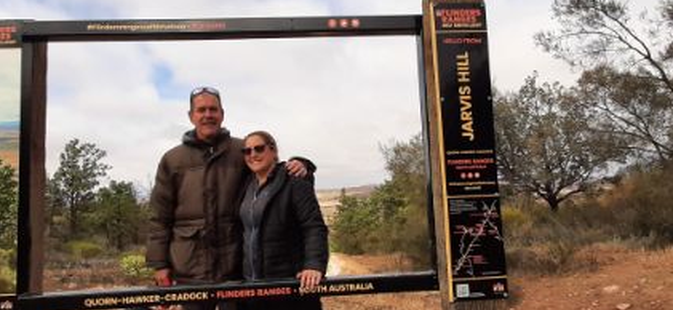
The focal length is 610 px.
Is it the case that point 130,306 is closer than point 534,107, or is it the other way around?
point 130,306

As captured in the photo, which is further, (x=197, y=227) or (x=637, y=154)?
(x=637, y=154)

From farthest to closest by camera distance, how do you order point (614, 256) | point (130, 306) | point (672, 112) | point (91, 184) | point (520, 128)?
point (520, 128), point (672, 112), point (614, 256), point (91, 184), point (130, 306)

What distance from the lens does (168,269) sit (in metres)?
3.16

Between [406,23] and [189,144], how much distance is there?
1283 millimetres

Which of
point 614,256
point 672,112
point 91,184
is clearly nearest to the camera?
point 91,184

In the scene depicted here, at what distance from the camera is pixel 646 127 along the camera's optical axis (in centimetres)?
1424

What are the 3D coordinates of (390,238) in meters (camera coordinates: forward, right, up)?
(11.74, 1.05, -1.63)

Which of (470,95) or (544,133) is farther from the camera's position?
(544,133)

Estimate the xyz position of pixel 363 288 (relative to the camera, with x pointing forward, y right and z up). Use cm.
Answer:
(273, 12, -60)

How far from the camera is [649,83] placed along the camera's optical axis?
14.3 meters

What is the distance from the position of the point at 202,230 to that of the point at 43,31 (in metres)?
1.19

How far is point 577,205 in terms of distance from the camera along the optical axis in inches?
630

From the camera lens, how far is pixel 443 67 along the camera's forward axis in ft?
9.16

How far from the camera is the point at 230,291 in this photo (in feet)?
8.76

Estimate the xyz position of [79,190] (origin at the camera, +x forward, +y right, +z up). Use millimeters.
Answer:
(5949, -2546, -356)

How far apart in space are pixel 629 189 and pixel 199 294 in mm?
13877

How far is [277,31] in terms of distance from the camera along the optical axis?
285 cm

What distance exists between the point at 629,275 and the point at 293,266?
8.32 metres

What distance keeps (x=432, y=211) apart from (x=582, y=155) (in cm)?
1367

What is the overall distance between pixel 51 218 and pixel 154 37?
268 centimetres

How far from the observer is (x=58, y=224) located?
5732mm

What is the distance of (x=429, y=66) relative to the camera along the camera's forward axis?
2.88 metres
